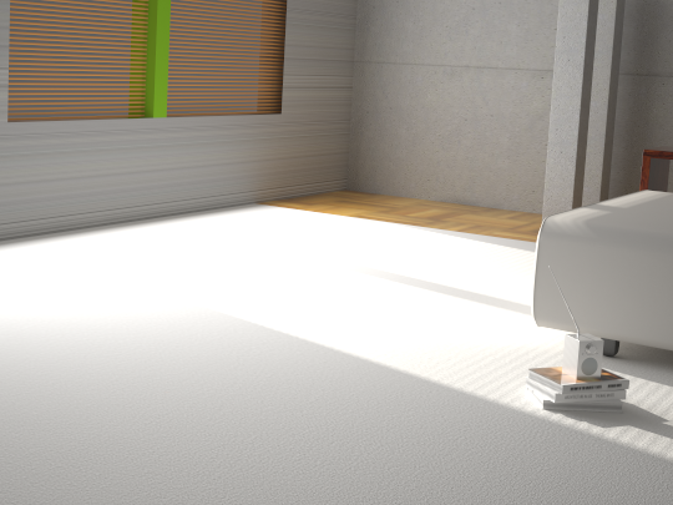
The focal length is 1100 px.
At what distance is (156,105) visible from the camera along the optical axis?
23.2 ft

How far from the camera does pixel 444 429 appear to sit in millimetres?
3413

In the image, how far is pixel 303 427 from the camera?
334 cm

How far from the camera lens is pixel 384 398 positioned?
368 centimetres

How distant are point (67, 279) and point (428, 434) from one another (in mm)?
2407

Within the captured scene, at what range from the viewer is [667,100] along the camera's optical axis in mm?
7999

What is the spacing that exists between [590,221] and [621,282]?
11.0 inches

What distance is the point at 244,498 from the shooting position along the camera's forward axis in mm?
2781

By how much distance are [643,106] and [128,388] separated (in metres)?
5.55

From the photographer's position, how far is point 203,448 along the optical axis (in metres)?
3.10

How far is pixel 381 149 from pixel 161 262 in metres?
3.80

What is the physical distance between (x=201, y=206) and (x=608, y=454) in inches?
187

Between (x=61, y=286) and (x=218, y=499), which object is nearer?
(x=218, y=499)

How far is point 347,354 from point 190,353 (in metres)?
0.59

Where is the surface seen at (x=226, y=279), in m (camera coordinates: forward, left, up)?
(5.39, 0.54, -0.13)

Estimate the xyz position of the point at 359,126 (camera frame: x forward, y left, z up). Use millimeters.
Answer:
(9266, -191, 1060)

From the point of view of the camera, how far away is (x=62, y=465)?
2.90 metres

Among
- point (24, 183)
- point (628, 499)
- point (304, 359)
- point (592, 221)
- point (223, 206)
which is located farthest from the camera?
point (223, 206)

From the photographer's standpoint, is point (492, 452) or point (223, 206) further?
point (223, 206)

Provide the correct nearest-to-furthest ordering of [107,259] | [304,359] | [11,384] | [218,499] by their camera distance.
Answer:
[218,499] → [11,384] → [304,359] → [107,259]

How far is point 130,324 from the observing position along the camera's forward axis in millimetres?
4405

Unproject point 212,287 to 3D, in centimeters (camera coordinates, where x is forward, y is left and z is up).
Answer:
(520, 59, -16)

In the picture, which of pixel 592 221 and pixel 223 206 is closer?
pixel 592 221
